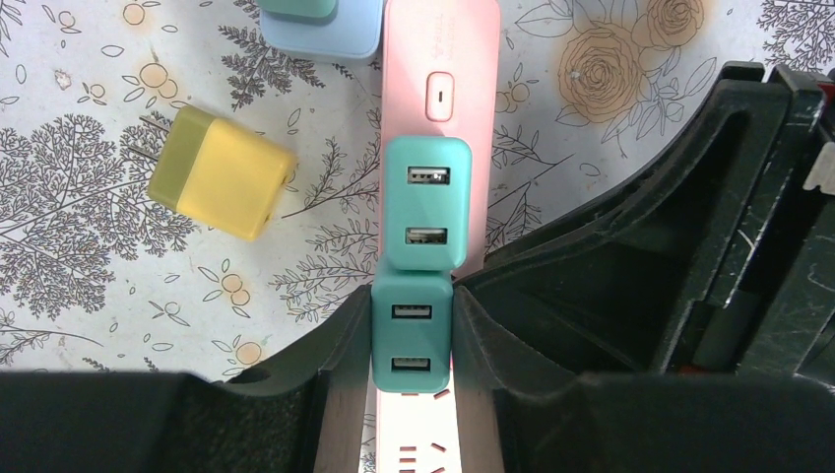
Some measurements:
Q1. Grasp planning: width of the yellow plug near (224, 169)? A rough figure will do. Don't use digits.
A1. forty-six millimetres

Q2. Is the yellow plug near (224, 169) farther from the camera than the lighter teal plug near (410, 293), or is it the other way around?
A2. the yellow plug

Q3. Depth reading at the pink power strip near (442, 32)? A rough figure will do. Don't use digits.
A3. one hundred fifty-seven millimetres

